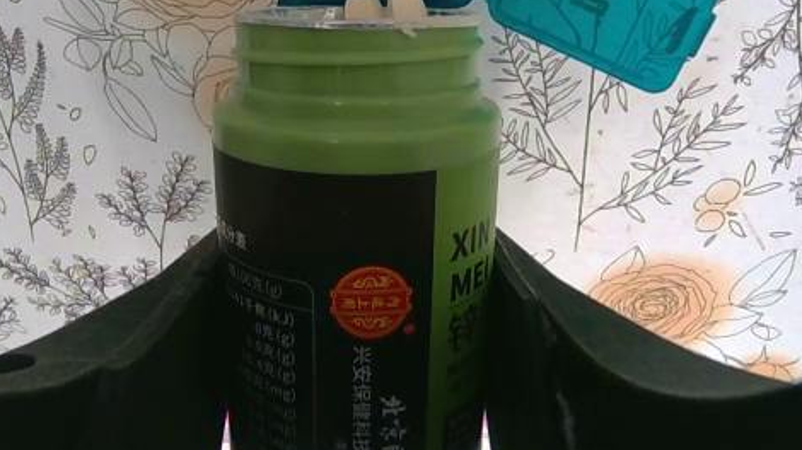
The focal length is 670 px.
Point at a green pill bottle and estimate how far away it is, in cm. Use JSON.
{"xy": [355, 130], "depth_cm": 9.3}
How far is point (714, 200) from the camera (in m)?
0.186
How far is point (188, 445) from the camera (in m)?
0.099
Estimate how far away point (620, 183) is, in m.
0.184
